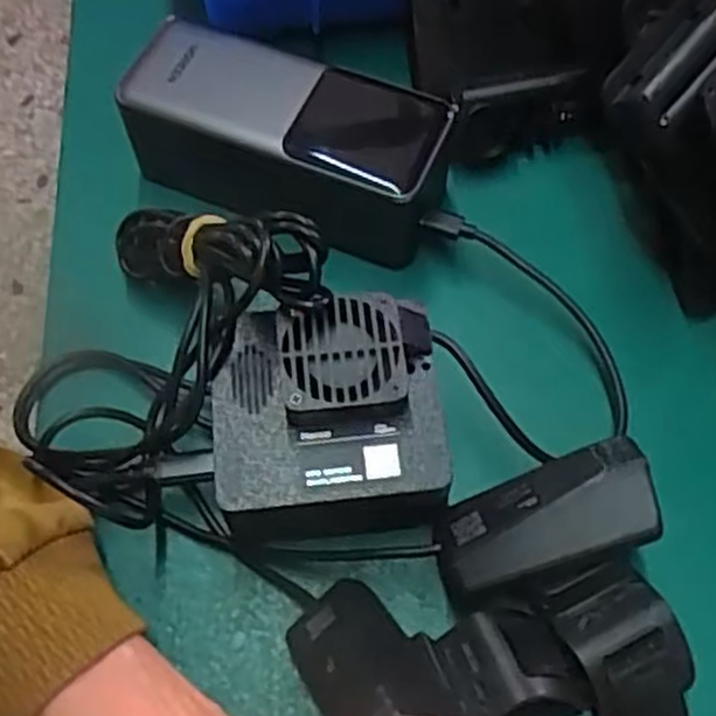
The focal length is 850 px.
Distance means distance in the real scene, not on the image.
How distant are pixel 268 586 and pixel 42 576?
2.98 inches

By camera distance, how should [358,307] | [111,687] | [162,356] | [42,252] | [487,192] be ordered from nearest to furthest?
1. [111,687]
2. [358,307]
3. [162,356]
4. [487,192]
5. [42,252]

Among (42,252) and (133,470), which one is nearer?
(133,470)

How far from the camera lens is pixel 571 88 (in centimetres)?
36.4

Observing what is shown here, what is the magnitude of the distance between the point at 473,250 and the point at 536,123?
0.256 ft

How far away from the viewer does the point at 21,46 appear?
4.866 feet

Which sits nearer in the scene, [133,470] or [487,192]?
[133,470]

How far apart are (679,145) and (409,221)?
0.354ft

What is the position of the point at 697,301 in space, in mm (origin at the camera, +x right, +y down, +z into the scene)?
(138, -23, 343)

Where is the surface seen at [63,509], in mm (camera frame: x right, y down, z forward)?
(-93, 48, 271)

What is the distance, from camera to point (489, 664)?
0.851ft

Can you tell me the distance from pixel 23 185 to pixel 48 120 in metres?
0.14

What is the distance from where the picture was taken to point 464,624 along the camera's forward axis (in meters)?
0.27

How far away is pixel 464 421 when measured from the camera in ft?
1.12

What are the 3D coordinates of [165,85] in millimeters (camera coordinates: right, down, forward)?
(-75, -106, 334)

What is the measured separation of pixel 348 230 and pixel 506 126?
8.9cm

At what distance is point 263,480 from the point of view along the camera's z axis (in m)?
0.27

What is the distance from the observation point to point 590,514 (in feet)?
0.86

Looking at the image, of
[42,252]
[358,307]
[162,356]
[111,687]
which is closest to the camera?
[111,687]

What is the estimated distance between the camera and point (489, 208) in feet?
1.25

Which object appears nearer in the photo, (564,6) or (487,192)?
(564,6)

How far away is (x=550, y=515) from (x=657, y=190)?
0.13m

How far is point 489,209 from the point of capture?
379 mm
